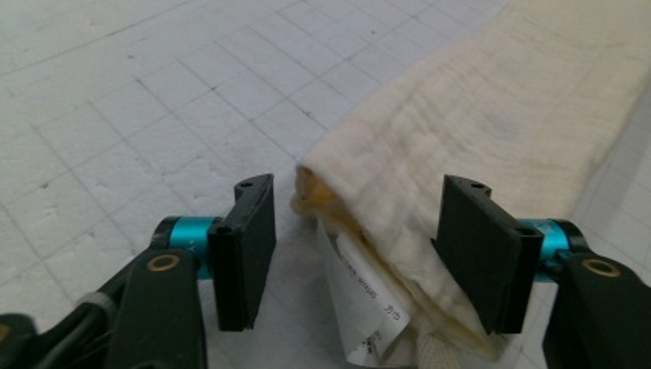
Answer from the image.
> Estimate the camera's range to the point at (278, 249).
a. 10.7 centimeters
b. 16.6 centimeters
a
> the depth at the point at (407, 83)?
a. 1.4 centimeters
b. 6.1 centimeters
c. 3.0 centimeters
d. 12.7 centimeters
d
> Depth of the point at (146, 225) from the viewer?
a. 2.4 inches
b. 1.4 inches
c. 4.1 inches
c
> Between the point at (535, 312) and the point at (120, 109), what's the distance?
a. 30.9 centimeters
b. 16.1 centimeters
b
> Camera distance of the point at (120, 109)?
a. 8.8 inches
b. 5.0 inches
b
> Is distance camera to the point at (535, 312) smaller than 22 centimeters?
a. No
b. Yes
b
